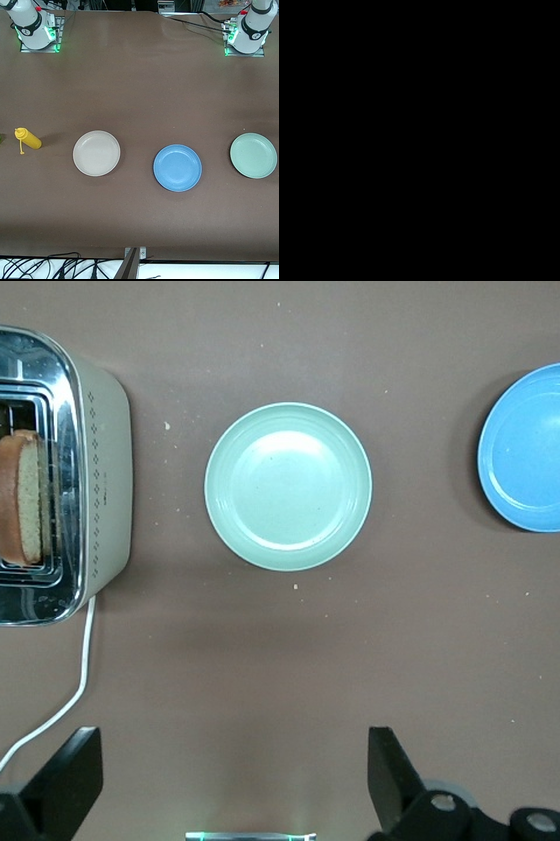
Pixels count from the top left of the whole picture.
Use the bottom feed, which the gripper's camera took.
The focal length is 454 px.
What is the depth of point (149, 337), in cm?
51.3
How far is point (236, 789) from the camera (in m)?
0.66
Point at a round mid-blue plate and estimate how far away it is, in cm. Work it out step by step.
Location: (557, 446)
Edges: (556, 364), (556, 532)
Span in the image = 532 - 364 = 168 px
True span ~ 19.9 cm
Distance from the camera = focal length * true span / span in the image = 454 * 19.9 / 168 = 53.8 cm
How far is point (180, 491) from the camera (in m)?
0.55
